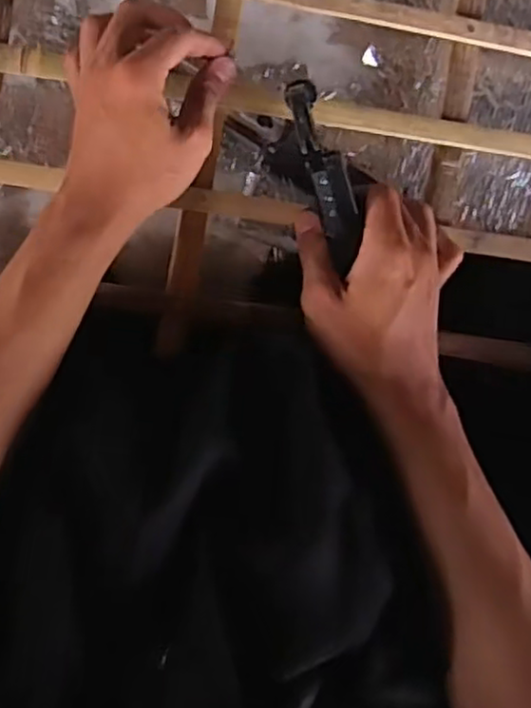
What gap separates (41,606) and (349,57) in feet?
1.314

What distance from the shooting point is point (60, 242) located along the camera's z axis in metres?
0.374

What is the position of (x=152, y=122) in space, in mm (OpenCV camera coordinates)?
(-64, -132, 373)

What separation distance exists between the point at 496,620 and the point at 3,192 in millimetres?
390

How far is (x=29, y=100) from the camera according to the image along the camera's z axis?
462 mm

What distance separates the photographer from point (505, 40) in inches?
18.75

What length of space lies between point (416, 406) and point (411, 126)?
19.2cm

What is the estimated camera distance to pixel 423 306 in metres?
0.435

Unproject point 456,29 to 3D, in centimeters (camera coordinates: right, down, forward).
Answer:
(13.3, -22.7, 46.7)

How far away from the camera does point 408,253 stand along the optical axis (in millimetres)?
422

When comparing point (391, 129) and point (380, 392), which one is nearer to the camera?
point (380, 392)

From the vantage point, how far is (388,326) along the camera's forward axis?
423mm

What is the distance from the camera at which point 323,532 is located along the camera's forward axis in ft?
1.257

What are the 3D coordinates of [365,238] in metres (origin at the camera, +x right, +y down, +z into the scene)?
(0.060, -0.074, 0.429)

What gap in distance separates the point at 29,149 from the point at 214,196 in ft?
0.453

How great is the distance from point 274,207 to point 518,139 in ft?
0.603

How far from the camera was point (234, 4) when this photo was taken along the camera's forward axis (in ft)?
1.451

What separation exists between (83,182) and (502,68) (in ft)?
1.083

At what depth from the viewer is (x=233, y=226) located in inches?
19.75
